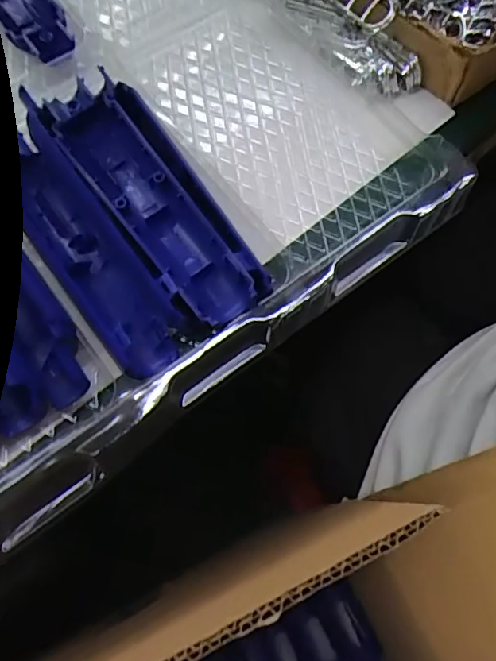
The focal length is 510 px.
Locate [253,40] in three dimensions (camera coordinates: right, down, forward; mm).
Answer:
(4, -192, 342)

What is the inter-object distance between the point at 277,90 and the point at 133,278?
16.4 cm

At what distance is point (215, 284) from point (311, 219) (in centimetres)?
7.7

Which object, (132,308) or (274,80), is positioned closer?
(132,308)

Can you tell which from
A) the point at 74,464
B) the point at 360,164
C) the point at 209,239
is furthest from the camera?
the point at 360,164

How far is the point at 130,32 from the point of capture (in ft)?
1.128

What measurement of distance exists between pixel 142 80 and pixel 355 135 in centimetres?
14.3

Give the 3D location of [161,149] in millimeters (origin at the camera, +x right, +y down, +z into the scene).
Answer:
(-47, -98, 278)

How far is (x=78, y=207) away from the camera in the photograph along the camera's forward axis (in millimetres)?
273

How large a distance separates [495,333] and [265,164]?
210 mm

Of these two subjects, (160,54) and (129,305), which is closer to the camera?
(129,305)

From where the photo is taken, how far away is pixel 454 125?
32.8 cm

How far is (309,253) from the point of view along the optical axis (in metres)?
0.292

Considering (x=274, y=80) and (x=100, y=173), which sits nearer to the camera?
(x=100, y=173)

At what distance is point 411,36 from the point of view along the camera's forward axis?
1.003 ft

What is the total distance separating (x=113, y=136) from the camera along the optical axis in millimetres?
286

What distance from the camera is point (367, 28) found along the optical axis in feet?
1.026

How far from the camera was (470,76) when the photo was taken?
307 millimetres

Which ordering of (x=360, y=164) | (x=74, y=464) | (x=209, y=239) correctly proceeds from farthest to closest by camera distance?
(x=360, y=164)
(x=209, y=239)
(x=74, y=464)

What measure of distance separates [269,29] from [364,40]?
64 millimetres

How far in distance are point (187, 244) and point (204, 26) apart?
0.176m

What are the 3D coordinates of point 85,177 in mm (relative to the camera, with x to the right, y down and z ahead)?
(-86, -81, 271)

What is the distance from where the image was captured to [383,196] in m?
0.308
